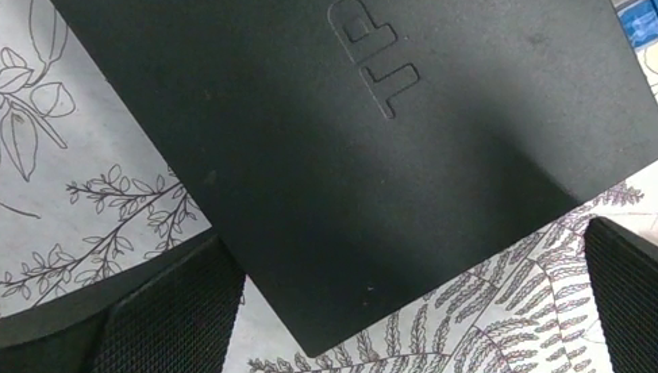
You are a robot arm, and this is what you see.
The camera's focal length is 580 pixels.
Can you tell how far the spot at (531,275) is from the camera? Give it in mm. 161 mm.
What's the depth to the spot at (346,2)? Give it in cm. 11.7 cm.
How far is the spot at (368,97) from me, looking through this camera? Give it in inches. 4.8 in.
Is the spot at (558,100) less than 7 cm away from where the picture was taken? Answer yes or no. No.
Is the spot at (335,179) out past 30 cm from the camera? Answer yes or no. No.
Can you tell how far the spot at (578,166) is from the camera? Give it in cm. 12.4 cm.
